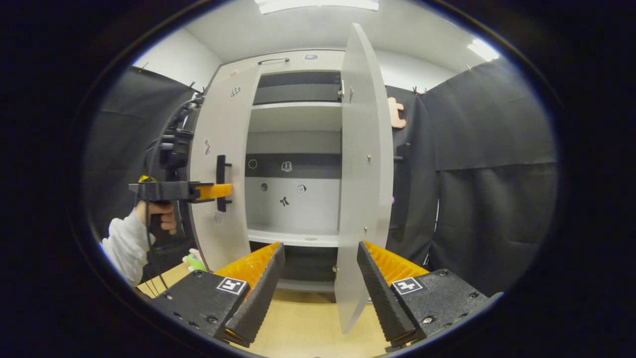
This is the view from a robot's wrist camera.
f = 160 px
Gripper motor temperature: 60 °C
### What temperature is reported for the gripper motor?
60 °C

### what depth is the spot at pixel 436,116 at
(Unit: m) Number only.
0.810

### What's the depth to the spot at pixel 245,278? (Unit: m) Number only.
0.082

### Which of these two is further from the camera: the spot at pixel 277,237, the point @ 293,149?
point @ 293,149

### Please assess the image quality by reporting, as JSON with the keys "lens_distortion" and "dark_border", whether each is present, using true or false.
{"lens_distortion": true, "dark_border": true}

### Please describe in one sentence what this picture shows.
A wide-angle view shows a pale cabinet with its doors open, two gripper jaws with orange parts in the foreground, and a person's hand holding a dark device at the left.

